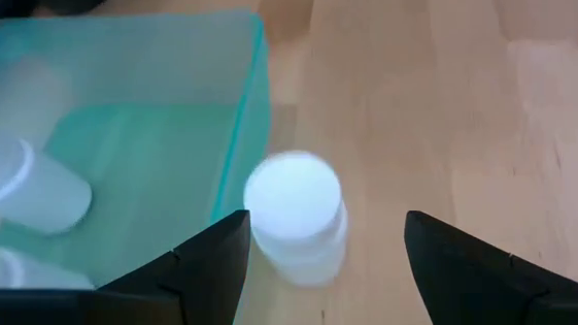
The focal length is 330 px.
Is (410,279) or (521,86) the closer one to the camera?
(410,279)

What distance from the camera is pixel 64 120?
253 mm

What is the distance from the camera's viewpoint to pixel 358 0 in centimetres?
28.1

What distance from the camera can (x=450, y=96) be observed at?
0.721ft

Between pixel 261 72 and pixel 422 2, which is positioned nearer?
pixel 261 72

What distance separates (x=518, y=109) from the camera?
0.208m

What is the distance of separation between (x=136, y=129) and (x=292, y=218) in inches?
6.60

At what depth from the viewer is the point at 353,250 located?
178 millimetres

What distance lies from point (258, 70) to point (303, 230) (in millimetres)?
94

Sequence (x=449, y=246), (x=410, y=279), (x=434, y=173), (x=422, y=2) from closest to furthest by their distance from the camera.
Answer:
(x=449, y=246)
(x=410, y=279)
(x=434, y=173)
(x=422, y=2)

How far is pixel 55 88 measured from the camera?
24.2 cm

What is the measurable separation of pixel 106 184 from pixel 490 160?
241mm

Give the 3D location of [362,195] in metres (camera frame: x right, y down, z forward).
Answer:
(0.042, 0.019, 0.193)

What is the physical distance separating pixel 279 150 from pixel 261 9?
148 millimetres

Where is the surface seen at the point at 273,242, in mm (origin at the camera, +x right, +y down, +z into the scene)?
(-6, 31, 126)

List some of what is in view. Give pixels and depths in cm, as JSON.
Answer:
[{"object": "small white capped pill bottle", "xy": [293, 217], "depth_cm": 12.2}]

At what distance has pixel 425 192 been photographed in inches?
7.44

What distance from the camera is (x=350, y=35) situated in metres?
0.261
